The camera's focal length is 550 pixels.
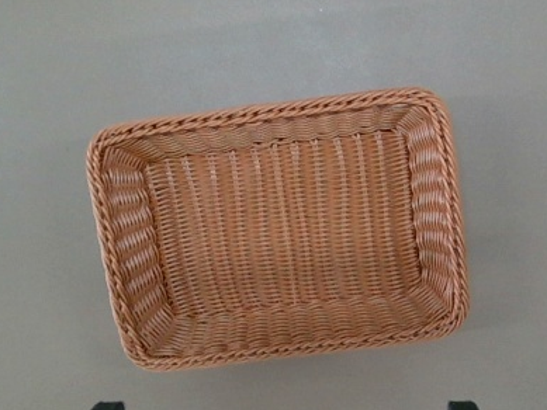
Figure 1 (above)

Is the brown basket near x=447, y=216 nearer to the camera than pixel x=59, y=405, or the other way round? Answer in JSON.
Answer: {"result": "brown basket near x=447, y=216"}
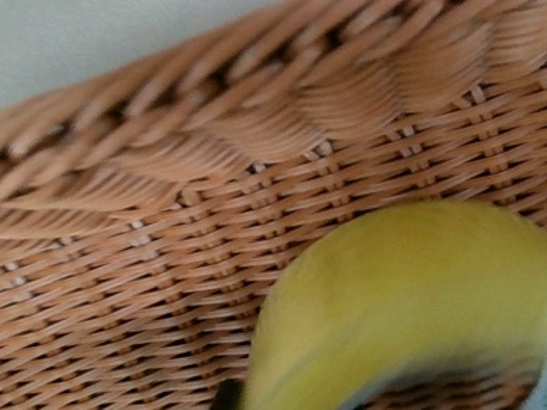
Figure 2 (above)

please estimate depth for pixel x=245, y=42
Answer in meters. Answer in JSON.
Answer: {"result_m": 0.13}
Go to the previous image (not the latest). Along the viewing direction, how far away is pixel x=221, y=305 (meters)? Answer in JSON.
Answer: {"result_m": 0.59}
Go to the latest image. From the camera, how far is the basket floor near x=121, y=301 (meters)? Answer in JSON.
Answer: {"result_m": 0.18}
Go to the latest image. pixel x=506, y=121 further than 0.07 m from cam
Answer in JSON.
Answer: {"result": true}
